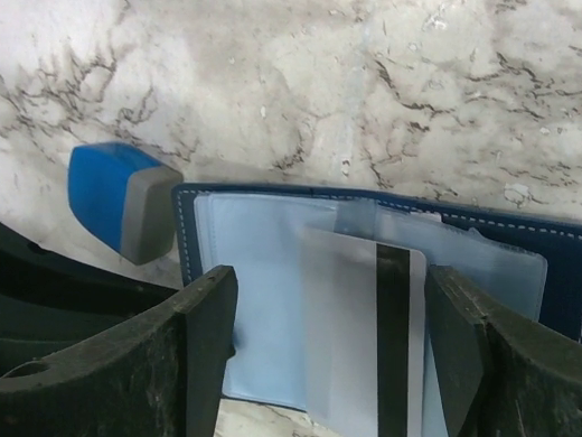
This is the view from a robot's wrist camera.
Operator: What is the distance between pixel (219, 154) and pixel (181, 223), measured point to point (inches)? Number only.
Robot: 1.3
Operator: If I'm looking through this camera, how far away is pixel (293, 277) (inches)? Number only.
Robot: 7.4
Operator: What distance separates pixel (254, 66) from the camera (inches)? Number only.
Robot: 7.4
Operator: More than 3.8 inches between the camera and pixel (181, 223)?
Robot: yep
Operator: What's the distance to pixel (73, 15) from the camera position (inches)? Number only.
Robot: 9.2
